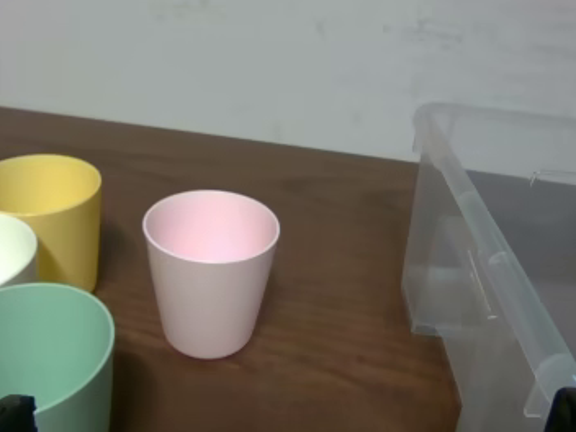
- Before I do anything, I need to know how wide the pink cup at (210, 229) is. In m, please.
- That'd be about 0.066 m.
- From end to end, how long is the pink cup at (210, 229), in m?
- About 0.101 m, I think.
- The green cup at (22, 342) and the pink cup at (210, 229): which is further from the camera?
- Looks like the pink cup.
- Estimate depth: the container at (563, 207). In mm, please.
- The camera is 389 mm from the container at (563, 207).
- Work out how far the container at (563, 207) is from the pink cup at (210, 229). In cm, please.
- It comes to 25.8 cm.
